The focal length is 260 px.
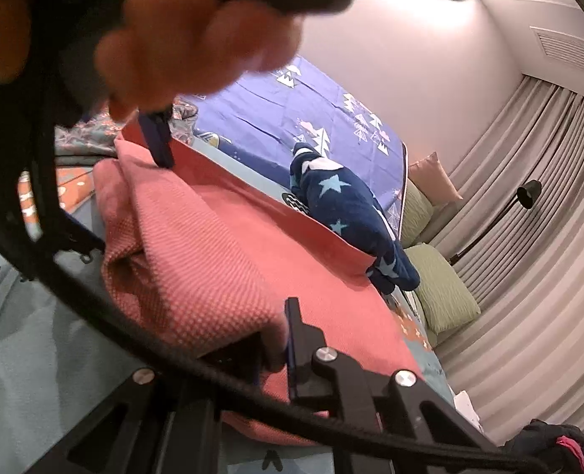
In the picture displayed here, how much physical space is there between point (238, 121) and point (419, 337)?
71.7 centimetres

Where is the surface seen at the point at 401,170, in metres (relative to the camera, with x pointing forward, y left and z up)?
(1.279, -0.600, 0.362)

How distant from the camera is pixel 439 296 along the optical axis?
104.0cm

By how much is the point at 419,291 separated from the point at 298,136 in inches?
34.85

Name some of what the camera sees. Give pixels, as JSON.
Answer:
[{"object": "red cloth", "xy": [245, 245]}]

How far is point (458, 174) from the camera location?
1.510m

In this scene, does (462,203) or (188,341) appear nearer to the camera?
(188,341)

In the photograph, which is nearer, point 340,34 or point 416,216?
point 340,34

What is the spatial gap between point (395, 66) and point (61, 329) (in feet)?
5.182

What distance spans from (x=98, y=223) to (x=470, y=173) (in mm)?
1934

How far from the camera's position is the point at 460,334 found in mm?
1097

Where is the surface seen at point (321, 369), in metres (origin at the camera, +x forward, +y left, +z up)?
(0.074, -0.010, -0.042)

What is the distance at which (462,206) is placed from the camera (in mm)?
1396

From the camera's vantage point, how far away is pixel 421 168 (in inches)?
52.35

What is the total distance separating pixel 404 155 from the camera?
1321mm

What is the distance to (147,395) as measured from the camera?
0.179 feet

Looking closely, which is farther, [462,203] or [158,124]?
[462,203]

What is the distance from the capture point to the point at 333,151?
100.2cm
